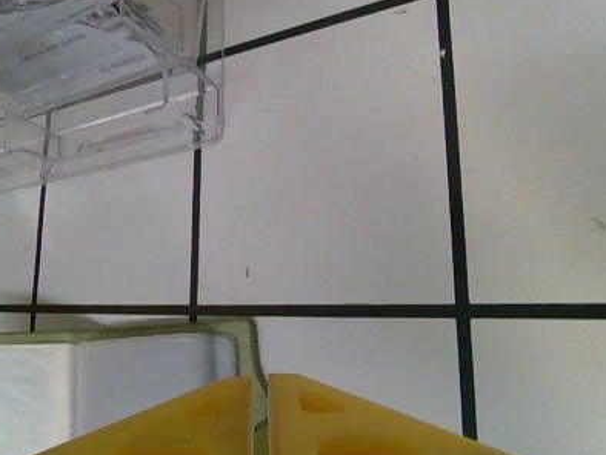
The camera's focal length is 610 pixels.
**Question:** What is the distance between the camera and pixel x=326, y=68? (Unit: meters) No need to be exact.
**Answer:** 0.21m, roughly.

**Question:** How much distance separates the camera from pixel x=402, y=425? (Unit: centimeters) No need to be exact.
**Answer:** 8cm from the camera.

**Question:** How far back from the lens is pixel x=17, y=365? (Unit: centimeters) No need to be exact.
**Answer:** That's 25cm.

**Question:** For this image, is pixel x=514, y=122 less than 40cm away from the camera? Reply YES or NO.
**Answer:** YES.

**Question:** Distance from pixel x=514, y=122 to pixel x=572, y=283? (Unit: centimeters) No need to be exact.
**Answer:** That's roughly 5cm.

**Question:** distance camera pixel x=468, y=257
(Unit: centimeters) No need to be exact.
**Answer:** 18cm or so.

